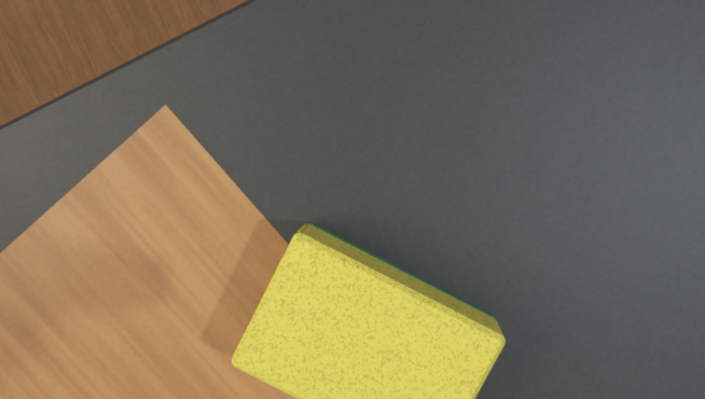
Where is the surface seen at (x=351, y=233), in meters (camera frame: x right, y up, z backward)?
(0.000, -0.014, -0.303)

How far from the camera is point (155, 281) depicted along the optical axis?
311mm

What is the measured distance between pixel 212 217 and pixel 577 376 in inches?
6.74

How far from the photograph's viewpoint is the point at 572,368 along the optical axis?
0.302 metres

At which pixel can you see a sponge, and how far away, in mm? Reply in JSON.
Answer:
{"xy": [368, 338], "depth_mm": 273}

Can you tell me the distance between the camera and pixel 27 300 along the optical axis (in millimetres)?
316

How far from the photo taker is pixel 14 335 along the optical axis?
1.043 ft

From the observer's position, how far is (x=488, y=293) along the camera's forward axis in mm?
301

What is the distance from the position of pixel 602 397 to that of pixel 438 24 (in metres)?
0.174

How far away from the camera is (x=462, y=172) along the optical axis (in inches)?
11.66

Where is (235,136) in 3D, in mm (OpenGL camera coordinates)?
(-49, 27, -301)

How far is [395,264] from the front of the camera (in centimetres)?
30.0

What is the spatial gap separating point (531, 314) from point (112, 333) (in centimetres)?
18.2

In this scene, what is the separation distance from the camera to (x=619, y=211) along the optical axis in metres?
0.294
